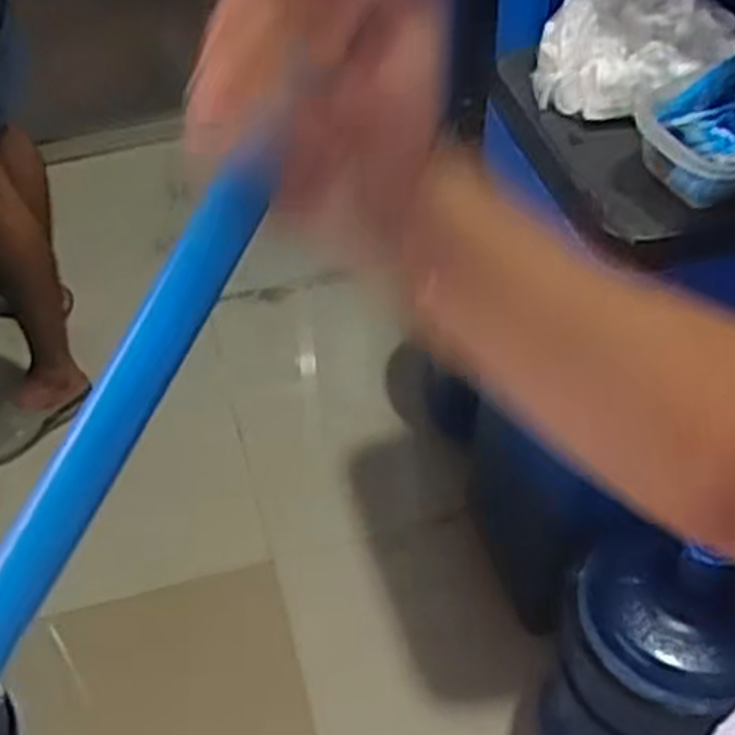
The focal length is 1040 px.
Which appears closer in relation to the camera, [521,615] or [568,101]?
[568,101]

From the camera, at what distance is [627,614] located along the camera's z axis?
3.845 ft

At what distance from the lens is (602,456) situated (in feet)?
1.434

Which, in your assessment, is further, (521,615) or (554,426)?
(521,615)

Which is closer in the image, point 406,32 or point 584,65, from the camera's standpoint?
point 406,32

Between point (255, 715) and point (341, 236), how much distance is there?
134.9 cm

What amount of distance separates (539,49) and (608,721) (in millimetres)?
757

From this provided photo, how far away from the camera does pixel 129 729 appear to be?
4.999 ft

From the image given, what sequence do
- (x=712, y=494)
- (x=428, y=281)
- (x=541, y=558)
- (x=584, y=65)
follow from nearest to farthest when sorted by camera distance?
(x=428, y=281)
(x=712, y=494)
(x=584, y=65)
(x=541, y=558)

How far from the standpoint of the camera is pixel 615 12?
106.8 centimetres

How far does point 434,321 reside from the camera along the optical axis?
0.407 metres

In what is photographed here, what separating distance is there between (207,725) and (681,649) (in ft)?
2.457

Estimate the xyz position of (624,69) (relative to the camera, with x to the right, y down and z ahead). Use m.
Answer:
(0.250, -0.290, 1.013)

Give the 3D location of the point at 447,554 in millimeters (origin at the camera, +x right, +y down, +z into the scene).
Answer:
(124, 291, 1643)

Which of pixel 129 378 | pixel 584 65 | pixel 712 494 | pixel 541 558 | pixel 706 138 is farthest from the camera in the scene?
pixel 541 558

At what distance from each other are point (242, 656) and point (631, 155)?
0.952 metres

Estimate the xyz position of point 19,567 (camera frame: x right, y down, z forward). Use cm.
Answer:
(-10.6, 6.1, 31.9)

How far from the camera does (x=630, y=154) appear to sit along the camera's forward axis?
1.026 metres

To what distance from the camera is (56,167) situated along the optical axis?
2.132m

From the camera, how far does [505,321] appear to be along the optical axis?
1.347ft

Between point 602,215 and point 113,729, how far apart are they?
1.040 metres

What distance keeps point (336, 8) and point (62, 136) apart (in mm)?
1980

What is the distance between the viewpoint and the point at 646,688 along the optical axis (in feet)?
3.754
